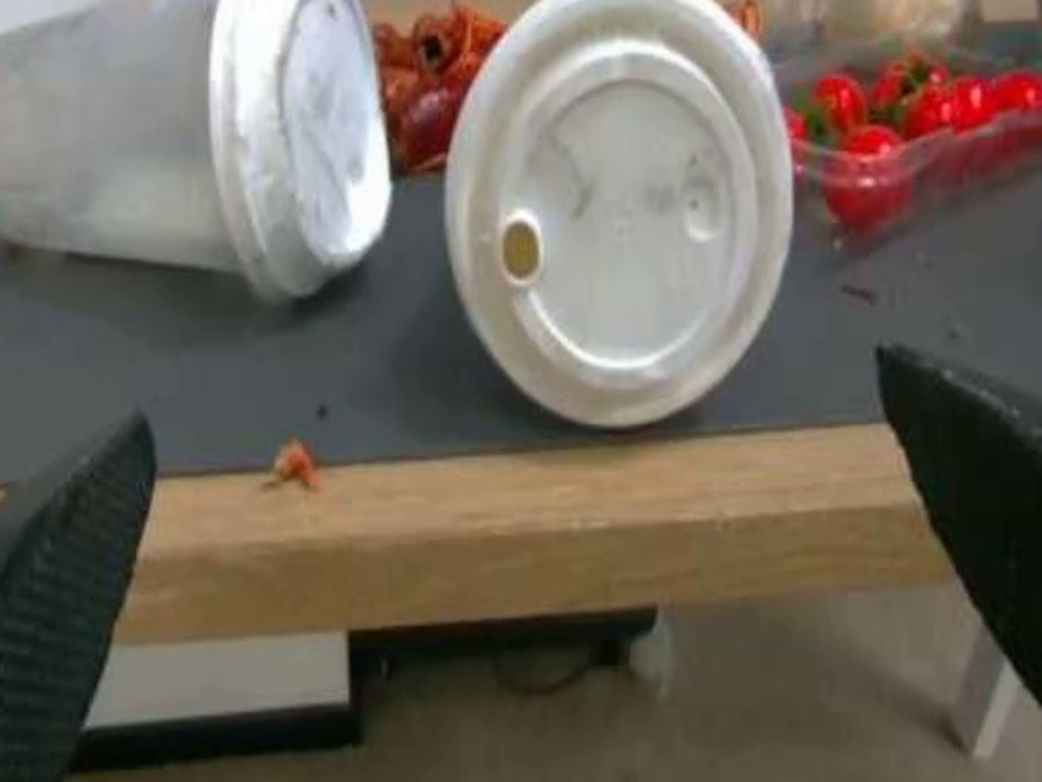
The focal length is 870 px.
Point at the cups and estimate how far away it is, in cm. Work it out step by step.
Position in the image: (620, 200)
Endpoints: (444, 199), (793, 199)
Apparent span = 793 − 444 = 349 px
Real span ≈ 8.8 cm
Distance = focal length × real span / apparent span = 870 × 8.8 / 349 = 21.9 cm
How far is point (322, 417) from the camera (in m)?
0.26
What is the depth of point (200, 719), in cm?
112.4
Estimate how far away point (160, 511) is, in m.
0.23
